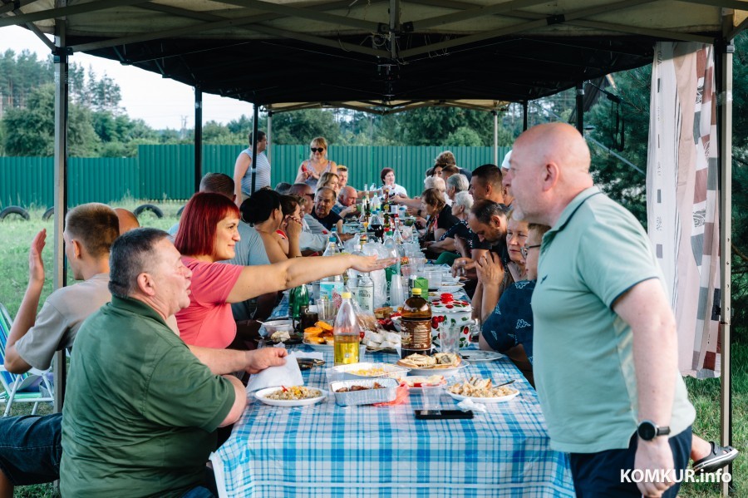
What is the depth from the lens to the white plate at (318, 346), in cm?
325.4
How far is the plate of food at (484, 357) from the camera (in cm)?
303.1
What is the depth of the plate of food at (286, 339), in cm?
337.7
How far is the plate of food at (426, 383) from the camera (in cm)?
257.1
